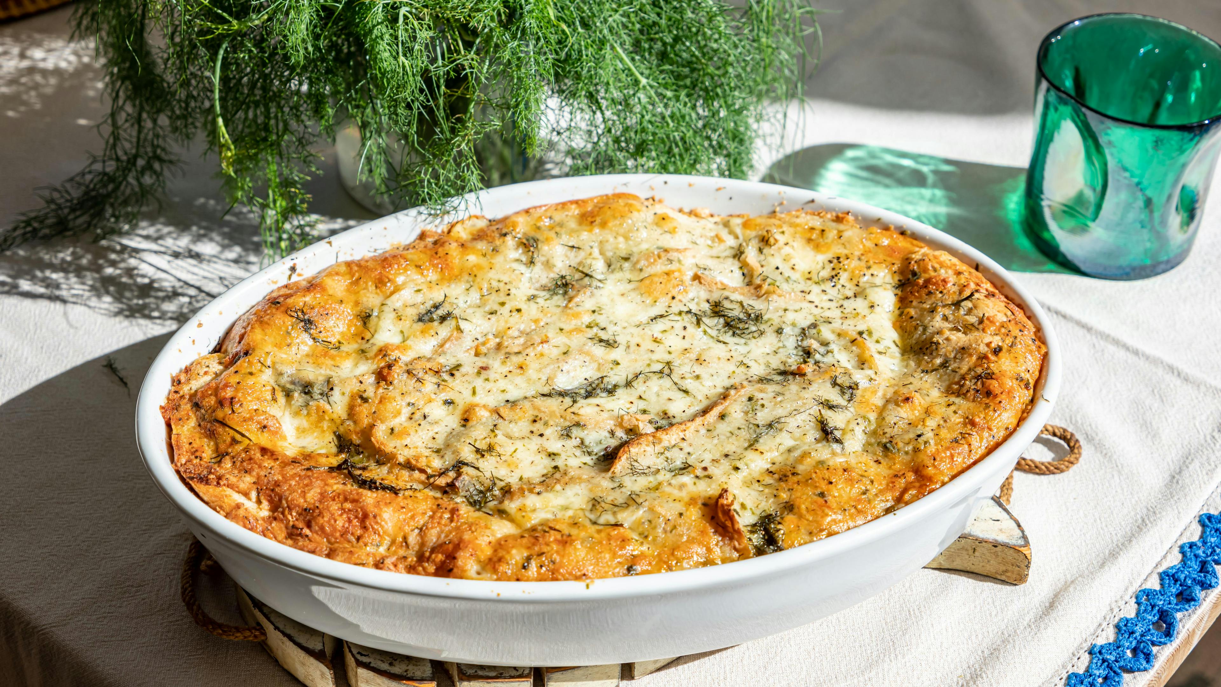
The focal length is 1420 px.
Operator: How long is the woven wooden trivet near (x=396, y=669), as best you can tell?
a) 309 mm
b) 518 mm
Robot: a)
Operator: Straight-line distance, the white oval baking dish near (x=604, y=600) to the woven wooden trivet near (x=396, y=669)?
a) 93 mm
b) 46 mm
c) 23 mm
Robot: a)
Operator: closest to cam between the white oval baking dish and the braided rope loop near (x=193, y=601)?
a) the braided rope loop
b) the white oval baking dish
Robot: b)
